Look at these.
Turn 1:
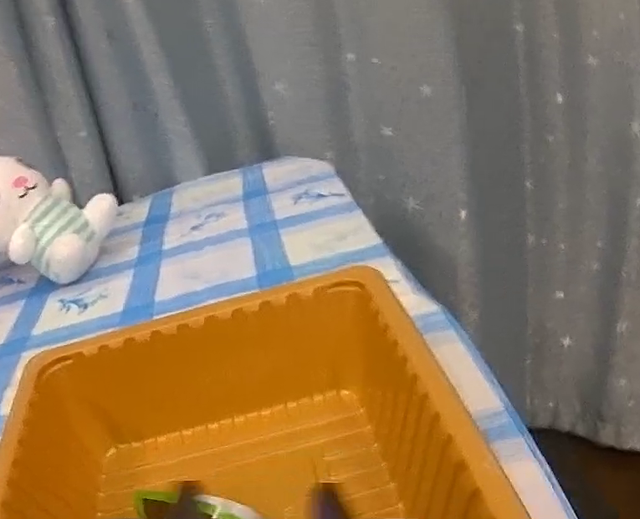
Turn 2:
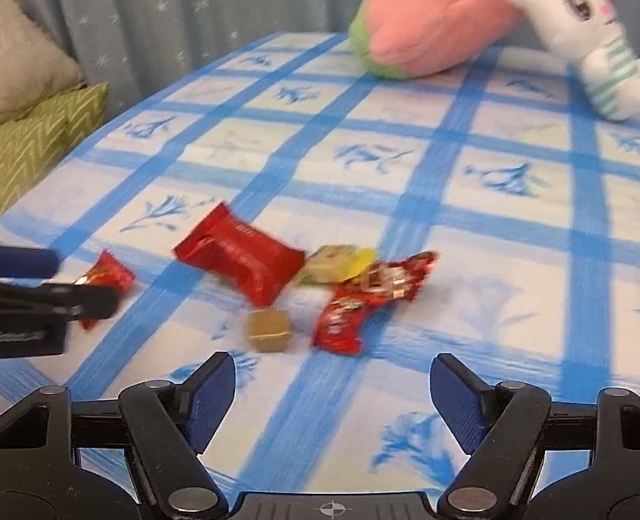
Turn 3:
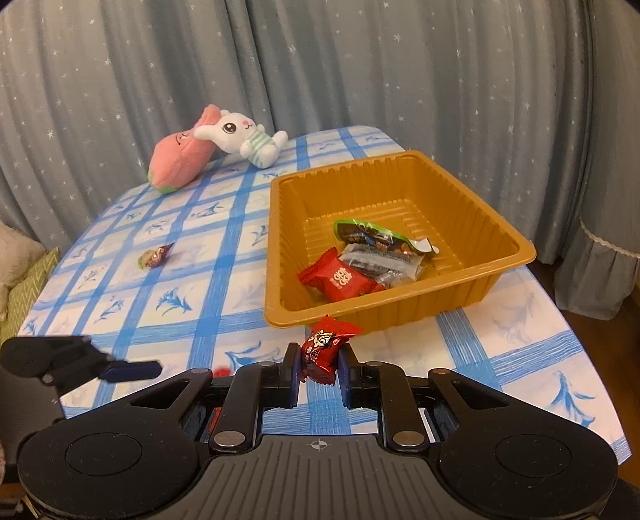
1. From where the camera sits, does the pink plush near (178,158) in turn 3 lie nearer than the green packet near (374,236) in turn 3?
No.
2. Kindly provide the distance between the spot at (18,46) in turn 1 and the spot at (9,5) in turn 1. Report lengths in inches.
Approximately 2.2 inches.
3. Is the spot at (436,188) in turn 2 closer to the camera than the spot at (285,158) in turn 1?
Yes.
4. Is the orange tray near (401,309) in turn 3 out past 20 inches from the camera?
No.
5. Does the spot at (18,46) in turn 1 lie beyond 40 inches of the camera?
No.
